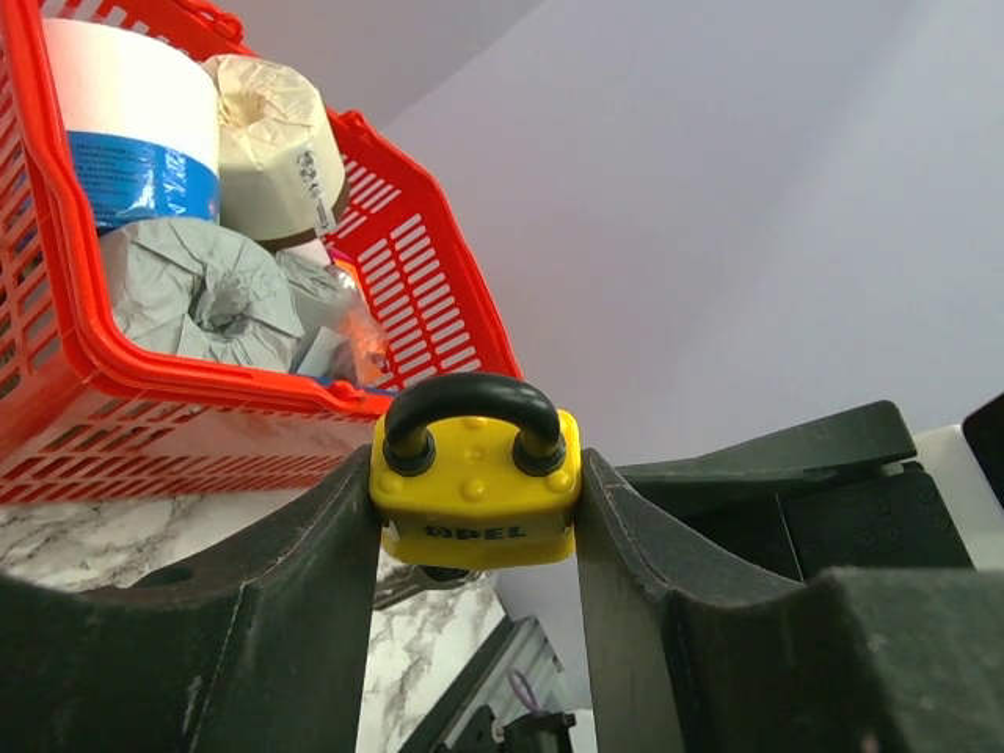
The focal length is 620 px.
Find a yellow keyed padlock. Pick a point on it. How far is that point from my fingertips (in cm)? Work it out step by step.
Where the fingertips would meet: pixel (479, 461), depth ≈ 14.9 cm
Yellow keyed padlock: pixel (476, 461), depth ≈ 12.5 cm
Ahead = object depth − fingertip depth = 12.5 − 14.9 = -2.4 cm
Right of the fingertips ≈ 0.0 cm
Down from the fingertips ≈ -0.3 cm
Straight-line distance = √(ahead² + right² + down²) = √((-2.4)² + 0.0² + (-0.3)²) = 2.4 cm
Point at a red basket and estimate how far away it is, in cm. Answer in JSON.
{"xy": [105, 419], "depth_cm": 30.3}
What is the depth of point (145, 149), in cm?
32.9
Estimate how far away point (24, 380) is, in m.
0.285
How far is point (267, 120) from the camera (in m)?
0.442
